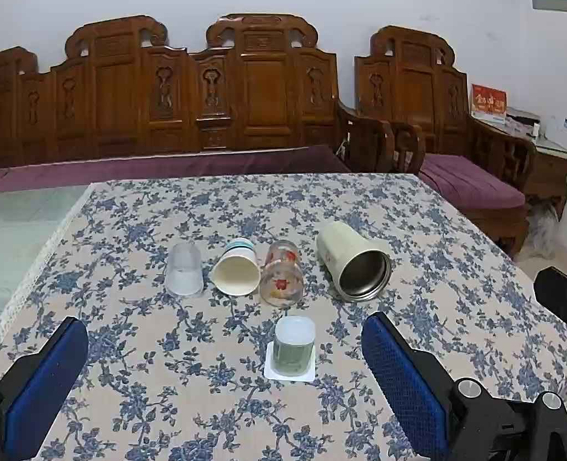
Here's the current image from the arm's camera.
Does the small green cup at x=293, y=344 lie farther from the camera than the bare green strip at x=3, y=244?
No.
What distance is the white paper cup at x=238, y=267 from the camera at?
50.1 cm.
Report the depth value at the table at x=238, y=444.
30.7 cm.
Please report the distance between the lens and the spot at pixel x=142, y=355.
39.4 cm.
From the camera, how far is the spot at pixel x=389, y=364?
9.9 cm.
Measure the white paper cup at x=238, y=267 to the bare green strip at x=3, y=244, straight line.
55.8 cm.
